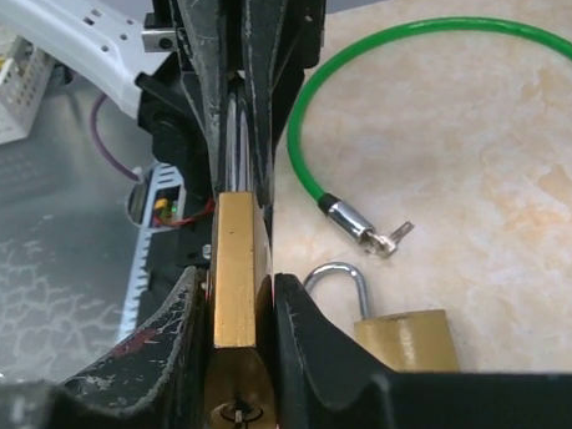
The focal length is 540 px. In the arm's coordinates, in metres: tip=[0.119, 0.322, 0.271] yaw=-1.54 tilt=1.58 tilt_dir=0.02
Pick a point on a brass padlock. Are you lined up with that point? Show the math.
Brass padlock: at (405, 338)
Spot straight below the gripper: (250, 282)
Gap right in the image ≈ 0.044 m
Gap up in the image ≈ 0.096 m (as if seen from straight overhead; perspective puts the point's pixel below the landing spot)
Image right, in the arm's axes = (cos(yaw), sin(yaw)) = (cos(-1.54), sin(-1.54)) = (0.031, -1.000)
Image up, in the arm's axes = (-sin(yaw), cos(yaw)) = (1.000, 0.031)
Move = gap right * image right + gap up * image up = 0.044 * (0.031, -1.000) + 0.096 * (1.000, 0.031) = (0.097, -0.041) m
New position = tip + move = (0.119, 0.322) + (0.097, -0.041) = (0.216, 0.281) m
Distance to move = sqrt(0.097^2 + (-0.041)^2) = 0.105 m
Lined up (within 0.02 m)? 0.105 >= 0.02, so no
